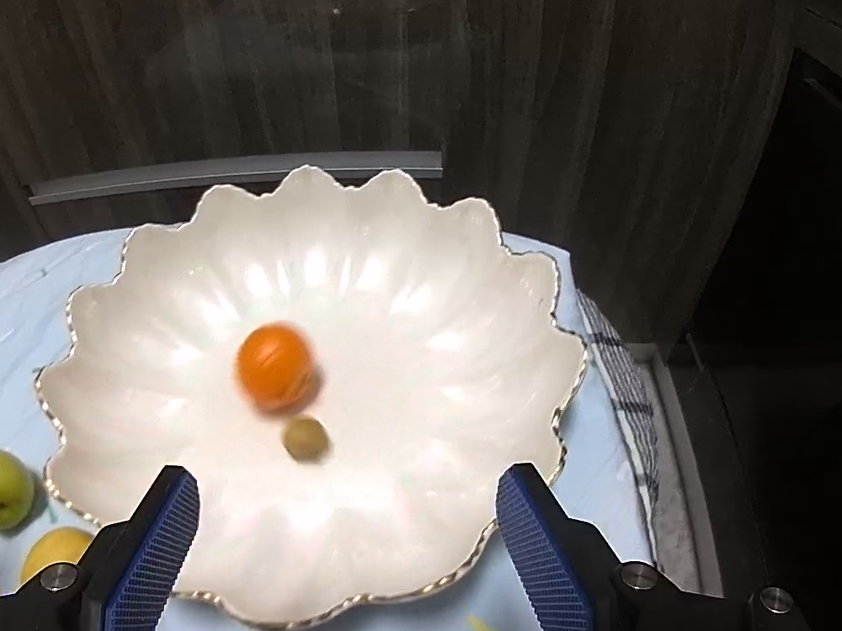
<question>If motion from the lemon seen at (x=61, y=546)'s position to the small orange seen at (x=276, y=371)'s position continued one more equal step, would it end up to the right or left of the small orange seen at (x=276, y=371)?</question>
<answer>right</answer>
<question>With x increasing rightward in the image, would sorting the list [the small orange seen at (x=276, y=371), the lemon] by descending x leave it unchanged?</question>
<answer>yes</answer>
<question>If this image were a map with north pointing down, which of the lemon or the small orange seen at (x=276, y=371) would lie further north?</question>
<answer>the lemon</answer>
